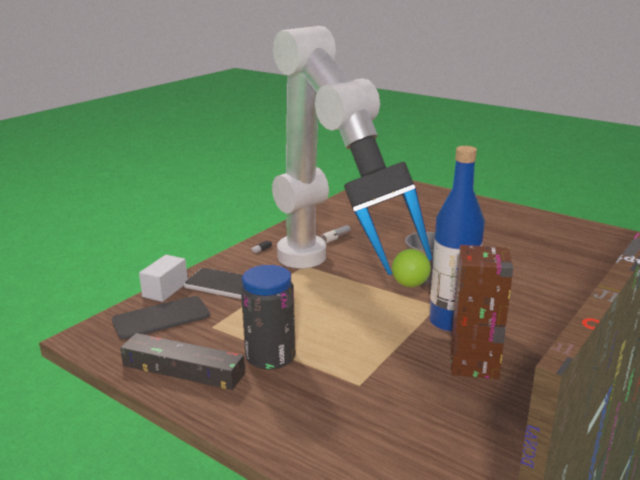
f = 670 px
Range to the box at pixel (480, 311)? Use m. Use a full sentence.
The range from the camera to the box at pixel (480, 311) is 0.942 m.
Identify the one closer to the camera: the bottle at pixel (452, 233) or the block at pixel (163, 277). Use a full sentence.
Comparing the bottle at pixel (452, 233) with the block at pixel (163, 277), the nearer to the camera is the bottle.
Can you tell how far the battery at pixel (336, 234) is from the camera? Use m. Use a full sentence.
Along the camera's viewing axis, the battery at pixel (336, 234) is 1.420 m out.
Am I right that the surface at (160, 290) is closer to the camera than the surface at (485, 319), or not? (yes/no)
no
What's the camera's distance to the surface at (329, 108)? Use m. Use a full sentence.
From where the picture was taken, the surface at (329, 108) is about 1.108 m away.
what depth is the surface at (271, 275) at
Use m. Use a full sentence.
The distance from the camera to the surface at (271, 275) is 0.980 m.
